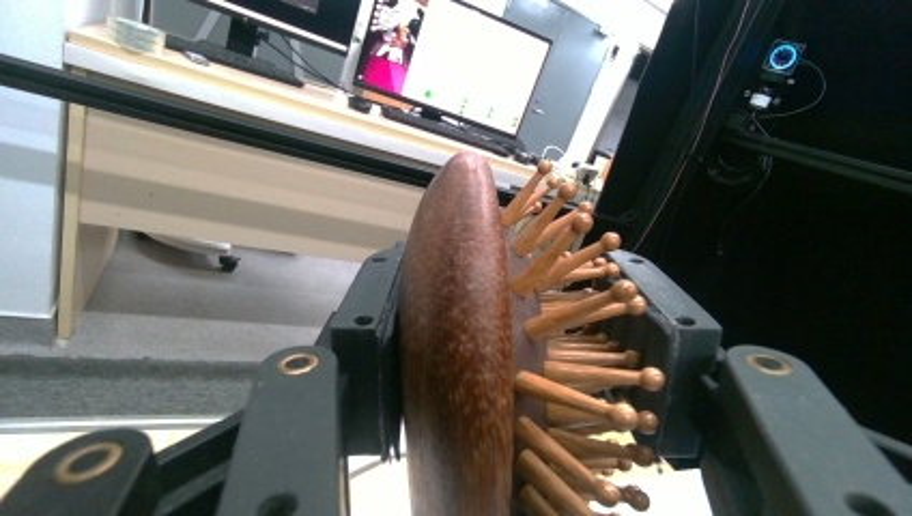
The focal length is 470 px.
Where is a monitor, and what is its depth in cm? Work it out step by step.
Position in the image: (448, 59)
Edges: (366, 33), (532, 88)
Apparent span = √((532 - 366)² + (88 - 33)²) = 175 px
Real span ≈ 59.2 cm
Depth = focal length × real span / apparent span = 470 × 59.2 / 175 = 159.0 cm
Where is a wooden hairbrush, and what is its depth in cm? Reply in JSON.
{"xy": [504, 368], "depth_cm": 7.1}
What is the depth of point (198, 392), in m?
1.173
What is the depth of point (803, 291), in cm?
113.9
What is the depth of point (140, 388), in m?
1.121
